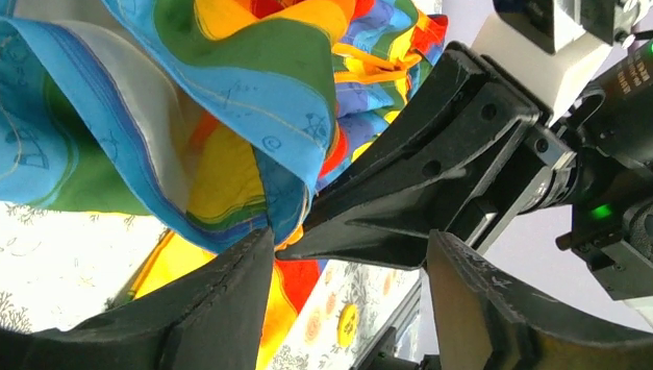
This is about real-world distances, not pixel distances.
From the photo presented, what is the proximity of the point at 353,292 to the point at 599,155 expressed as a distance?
0.36m

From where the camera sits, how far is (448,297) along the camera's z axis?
0.359 feet

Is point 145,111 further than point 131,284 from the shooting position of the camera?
No

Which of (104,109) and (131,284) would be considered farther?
(131,284)

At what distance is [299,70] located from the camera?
19.5 cm

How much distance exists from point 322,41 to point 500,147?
10.1cm

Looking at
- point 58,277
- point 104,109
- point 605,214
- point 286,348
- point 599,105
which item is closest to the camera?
point 104,109

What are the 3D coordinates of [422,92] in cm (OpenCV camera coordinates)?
(4.5, -4.3, 20.5)

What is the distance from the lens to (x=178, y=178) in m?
0.21

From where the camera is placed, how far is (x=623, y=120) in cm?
21.5

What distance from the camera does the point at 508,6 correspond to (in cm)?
19.2

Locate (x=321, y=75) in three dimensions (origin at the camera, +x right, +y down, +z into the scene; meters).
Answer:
(-0.002, -0.048, 0.199)

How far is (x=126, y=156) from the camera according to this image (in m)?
0.18

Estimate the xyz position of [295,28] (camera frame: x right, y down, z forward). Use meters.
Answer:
(-0.015, -0.075, 0.218)

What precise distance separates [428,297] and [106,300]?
0.80 m

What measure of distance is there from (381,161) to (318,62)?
0.176 feet

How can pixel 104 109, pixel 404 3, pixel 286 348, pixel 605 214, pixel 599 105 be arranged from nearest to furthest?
pixel 104 109 < pixel 599 105 < pixel 605 214 < pixel 286 348 < pixel 404 3

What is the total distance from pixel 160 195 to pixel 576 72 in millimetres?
184

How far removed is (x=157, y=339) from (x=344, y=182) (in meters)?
0.15

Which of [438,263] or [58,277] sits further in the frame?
[58,277]

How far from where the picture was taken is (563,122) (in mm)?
234

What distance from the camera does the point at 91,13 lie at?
0.20 m

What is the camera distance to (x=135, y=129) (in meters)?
0.19
